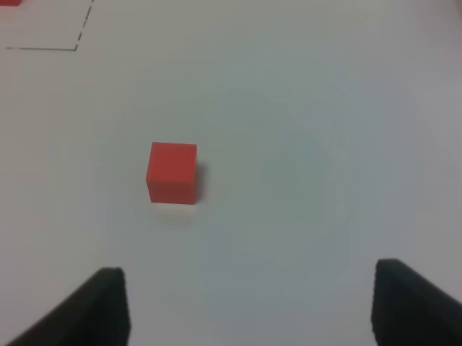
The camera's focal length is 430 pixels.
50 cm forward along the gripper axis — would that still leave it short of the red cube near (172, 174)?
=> no
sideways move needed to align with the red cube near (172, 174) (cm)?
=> 5.3 to the left
